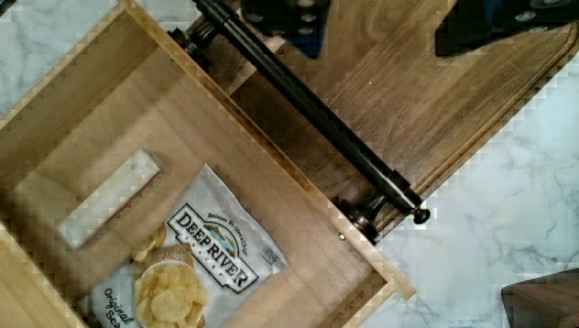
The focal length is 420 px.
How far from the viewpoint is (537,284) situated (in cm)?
40.7

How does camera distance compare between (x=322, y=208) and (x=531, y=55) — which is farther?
(x=531, y=55)

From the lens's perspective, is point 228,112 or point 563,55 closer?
point 228,112

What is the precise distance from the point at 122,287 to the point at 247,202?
0.464 ft

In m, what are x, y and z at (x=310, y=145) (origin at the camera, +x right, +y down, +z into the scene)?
(0.016, -0.015, 0.447)

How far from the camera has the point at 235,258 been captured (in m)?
0.396

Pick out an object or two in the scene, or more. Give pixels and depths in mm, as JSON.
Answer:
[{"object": "chip bag", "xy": [194, 263], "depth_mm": 394}, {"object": "cutting board", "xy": [422, 103], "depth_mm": 438}, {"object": "handle", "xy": [310, 108], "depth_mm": 379}]

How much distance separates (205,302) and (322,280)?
0.114m

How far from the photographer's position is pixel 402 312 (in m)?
0.433

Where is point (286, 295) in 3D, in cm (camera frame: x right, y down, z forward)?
(-1.0, 13.5, 41.9)

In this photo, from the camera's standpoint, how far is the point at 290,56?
45.8 centimetres

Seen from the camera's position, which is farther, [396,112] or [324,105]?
[396,112]

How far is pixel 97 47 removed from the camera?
1.265 feet

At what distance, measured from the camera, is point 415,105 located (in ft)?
1.438

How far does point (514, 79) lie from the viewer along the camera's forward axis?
0.429m

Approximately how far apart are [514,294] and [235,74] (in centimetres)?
35.7

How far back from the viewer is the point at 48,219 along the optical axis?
44.4 centimetres

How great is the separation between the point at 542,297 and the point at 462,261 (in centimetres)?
7.8
